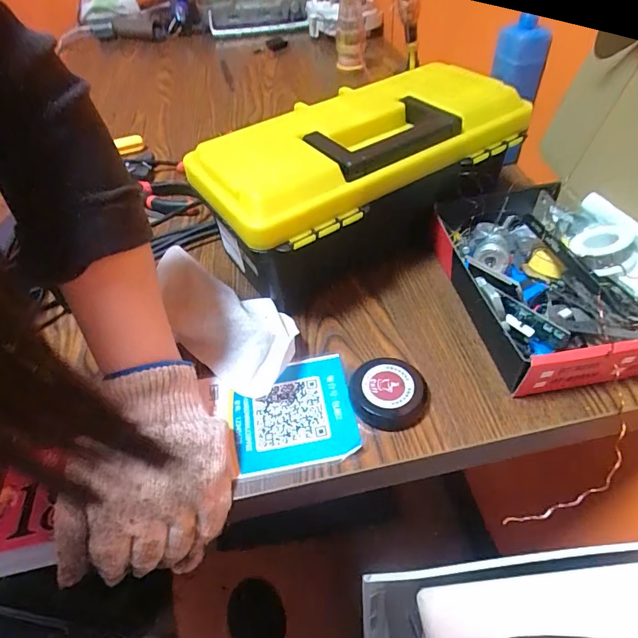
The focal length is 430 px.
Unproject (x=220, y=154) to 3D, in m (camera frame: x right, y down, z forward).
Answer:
(-0.079, -0.133, 0.349)

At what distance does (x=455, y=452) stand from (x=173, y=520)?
0.619 ft

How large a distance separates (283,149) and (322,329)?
0.152m

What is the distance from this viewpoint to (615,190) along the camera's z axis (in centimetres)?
40.9

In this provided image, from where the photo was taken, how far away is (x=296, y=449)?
1.018ft

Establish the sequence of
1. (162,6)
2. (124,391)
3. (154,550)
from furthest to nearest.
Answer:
(162,6) → (124,391) → (154,550)

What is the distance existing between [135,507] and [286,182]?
0.230 metres

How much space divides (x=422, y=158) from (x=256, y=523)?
0.695m

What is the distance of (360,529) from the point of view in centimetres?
79.8

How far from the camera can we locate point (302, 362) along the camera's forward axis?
1.176 feet

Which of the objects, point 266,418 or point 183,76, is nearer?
point 266,418

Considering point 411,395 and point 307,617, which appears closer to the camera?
point 411,395

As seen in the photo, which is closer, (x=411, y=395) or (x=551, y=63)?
(x=411, y=395)

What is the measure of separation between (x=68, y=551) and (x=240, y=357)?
170mm

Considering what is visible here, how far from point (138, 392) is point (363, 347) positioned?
0.588 feet

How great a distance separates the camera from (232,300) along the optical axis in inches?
14.67

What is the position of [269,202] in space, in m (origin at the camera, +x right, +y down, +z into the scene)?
(-0.036, -0.083, 0.311)

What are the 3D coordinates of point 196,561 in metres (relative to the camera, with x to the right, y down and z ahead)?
(-0.081, 0.160, 0.285)

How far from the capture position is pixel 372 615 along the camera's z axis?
572 millimetres

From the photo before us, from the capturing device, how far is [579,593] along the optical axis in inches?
12.67

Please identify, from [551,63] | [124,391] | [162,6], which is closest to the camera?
[124,391]

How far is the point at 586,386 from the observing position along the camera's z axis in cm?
31.8

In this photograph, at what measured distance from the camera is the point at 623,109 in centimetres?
34.7
